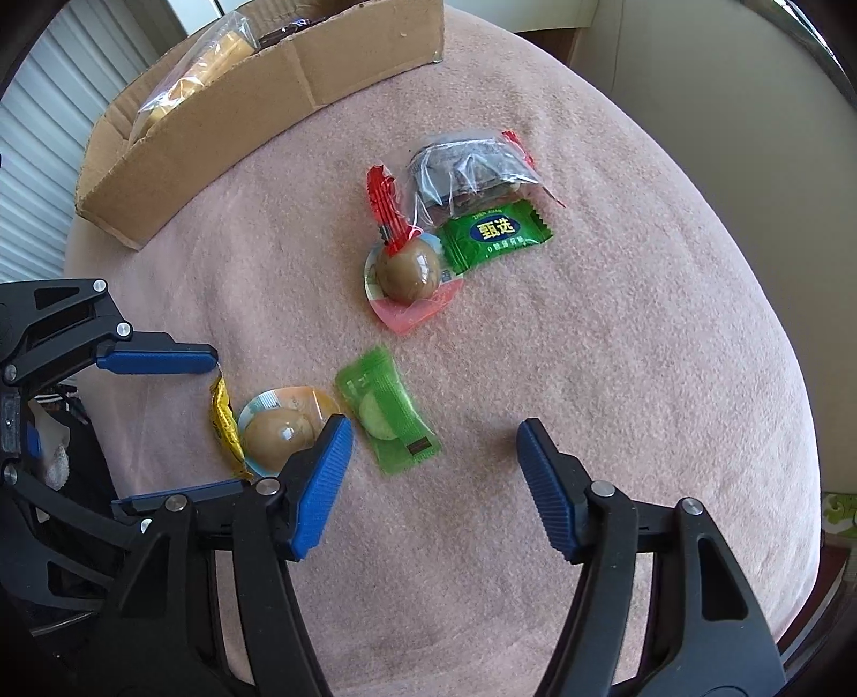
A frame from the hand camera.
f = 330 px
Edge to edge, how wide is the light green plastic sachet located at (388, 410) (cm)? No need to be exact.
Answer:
2 cm
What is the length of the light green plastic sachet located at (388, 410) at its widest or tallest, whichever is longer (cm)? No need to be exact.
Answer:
5 cm
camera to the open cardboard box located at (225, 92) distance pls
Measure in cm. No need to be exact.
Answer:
10 cm
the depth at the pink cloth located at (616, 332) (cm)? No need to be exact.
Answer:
13 cm
